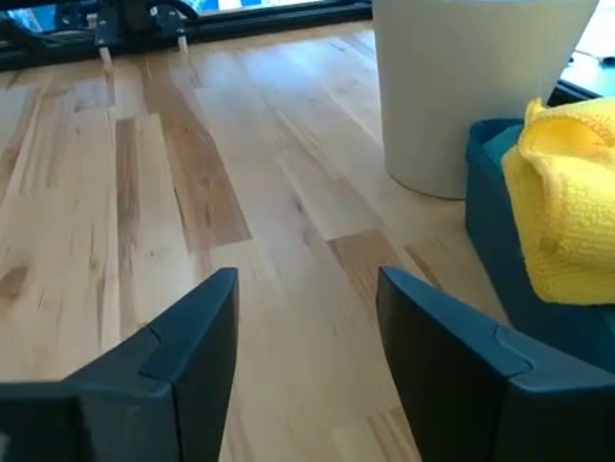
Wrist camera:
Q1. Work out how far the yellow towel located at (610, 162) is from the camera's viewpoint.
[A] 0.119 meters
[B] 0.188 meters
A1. B

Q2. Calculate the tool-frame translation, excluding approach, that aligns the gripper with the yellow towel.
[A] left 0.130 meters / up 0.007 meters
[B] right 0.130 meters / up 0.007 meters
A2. B

